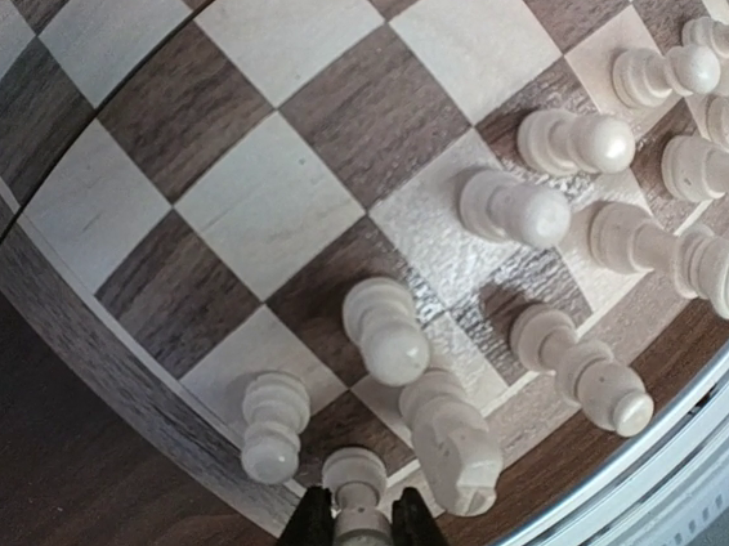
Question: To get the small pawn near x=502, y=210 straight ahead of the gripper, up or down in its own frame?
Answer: up

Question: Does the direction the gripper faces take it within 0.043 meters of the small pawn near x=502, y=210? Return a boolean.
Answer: false

